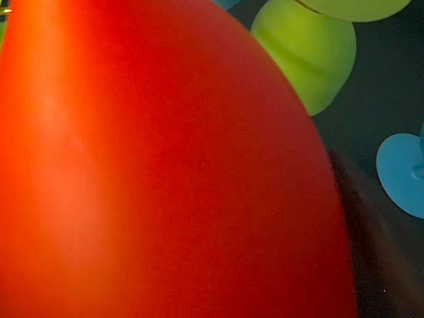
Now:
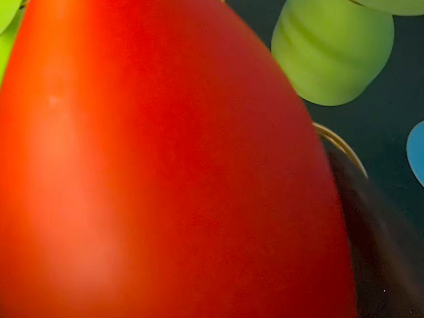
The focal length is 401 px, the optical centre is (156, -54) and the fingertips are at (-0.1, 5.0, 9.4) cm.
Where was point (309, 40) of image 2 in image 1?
[278, 51]
